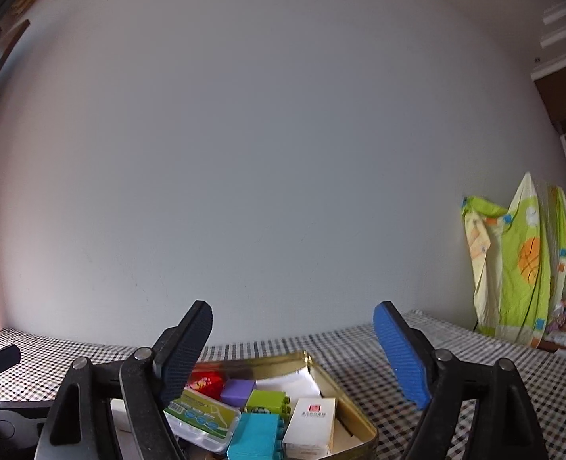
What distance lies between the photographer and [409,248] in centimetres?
53.6

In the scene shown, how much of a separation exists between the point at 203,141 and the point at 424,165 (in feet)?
1.769

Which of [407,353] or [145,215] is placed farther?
[145,215]

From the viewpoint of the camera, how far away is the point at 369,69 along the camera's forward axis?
518 millimetres

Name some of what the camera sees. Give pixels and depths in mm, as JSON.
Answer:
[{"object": "green-labelled floss case", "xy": [202, 418], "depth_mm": 156}, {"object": "gold tin tray", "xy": [352, 413], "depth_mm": 175}, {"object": "green brick", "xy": [267, 401], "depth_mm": 210}, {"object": "white box", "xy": [311, 420], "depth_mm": 176}, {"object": "teal brick", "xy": [256, 441], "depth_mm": 149}, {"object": "purple block", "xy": [237, 391], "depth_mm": 244}]

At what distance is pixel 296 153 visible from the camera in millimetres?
480

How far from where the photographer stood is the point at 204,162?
44.8 cm

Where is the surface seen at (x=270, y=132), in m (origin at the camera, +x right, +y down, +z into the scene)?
(-0.027, -0.198, 0.469)

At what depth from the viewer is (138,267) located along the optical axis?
421 millimetres

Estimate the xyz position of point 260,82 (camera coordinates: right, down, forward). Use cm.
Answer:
(-5.1, -32.1, 46.0)

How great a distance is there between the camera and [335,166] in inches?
19.57

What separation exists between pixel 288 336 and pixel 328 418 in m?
0.300

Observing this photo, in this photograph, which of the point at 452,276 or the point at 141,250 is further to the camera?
the point at 452,276

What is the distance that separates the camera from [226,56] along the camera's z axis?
44.1cm

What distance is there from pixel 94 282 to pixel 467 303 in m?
1.009

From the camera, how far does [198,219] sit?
17.57 inches

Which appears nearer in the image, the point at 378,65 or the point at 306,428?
the point at 306,428

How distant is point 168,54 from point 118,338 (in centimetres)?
64.0
